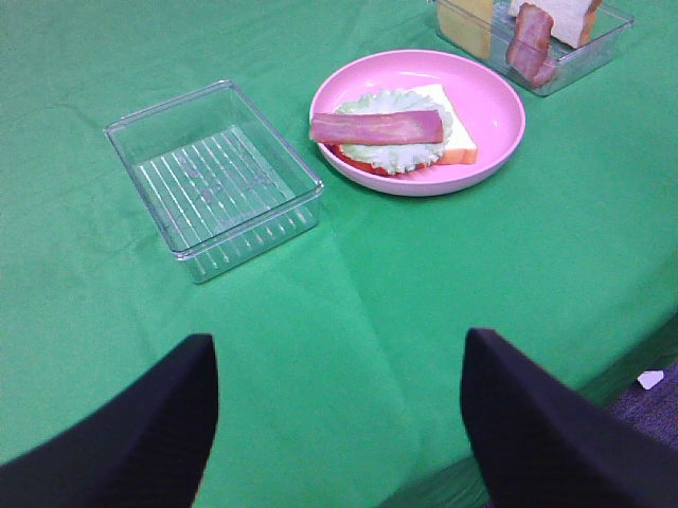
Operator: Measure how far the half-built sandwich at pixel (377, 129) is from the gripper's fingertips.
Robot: Something like 40.2 centimeters.
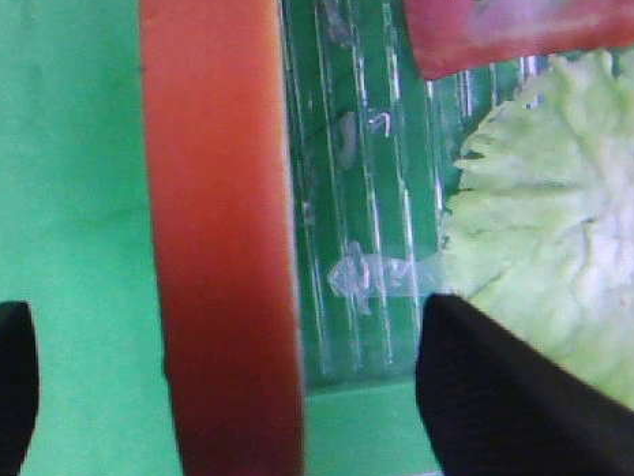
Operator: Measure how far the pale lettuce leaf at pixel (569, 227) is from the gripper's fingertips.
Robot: Something like 14.2 centimeters.
